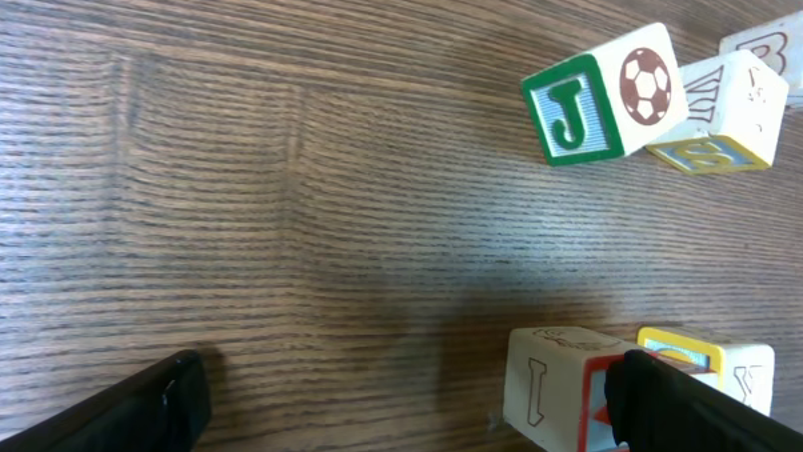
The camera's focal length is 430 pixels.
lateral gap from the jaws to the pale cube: Right by 10 cm.
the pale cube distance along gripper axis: 7 cm.
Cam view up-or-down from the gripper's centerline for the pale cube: Up.
